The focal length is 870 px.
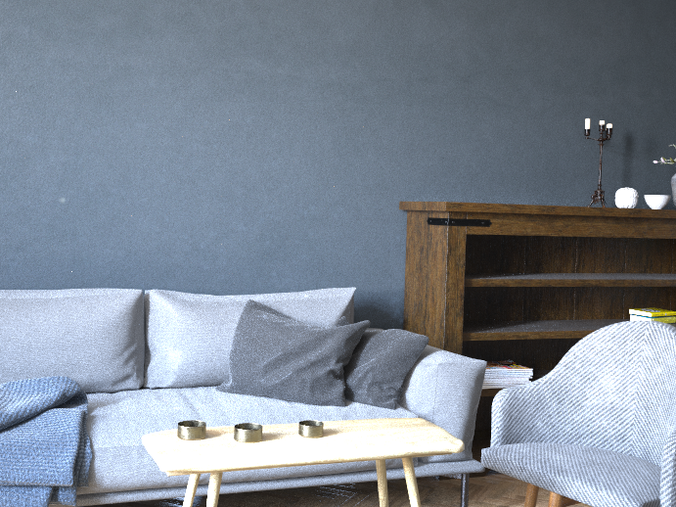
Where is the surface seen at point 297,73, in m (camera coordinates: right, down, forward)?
(-0.18, -0.79, 3.79)

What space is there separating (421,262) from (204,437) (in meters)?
1.88

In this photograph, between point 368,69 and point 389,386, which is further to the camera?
point 368,69

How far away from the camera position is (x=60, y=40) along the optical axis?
344 cm

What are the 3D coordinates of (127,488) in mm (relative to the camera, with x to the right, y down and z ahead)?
(-650, 726, 2688)

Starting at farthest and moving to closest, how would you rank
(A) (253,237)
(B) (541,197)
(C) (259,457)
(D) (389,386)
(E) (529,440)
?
(B) (541,197)
(A) (253,237)
(D) (389,386)
(E) (529,440)
(C) (259,457)

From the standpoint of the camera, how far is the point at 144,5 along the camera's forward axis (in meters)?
3.54

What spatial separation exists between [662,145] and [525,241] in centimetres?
98

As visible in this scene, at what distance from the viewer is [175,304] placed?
10.9 feet

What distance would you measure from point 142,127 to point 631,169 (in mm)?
2477

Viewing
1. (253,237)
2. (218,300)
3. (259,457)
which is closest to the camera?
(259,457)

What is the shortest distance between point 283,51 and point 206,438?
2093 mm

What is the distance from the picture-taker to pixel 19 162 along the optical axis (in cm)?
341

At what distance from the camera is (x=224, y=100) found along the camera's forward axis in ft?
12.1

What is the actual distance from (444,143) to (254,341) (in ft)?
4.72

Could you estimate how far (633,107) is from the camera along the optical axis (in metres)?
4.44

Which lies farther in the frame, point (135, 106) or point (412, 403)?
point (135, 106)

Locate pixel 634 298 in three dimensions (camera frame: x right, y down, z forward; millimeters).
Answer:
(1509, 226, 4449)

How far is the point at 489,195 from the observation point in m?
4.17

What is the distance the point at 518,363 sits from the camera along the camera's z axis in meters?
4.23

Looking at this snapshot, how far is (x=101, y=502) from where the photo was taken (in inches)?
105

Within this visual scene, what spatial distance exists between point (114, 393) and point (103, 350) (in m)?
0.18

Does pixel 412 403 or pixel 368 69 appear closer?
pixel 412 403
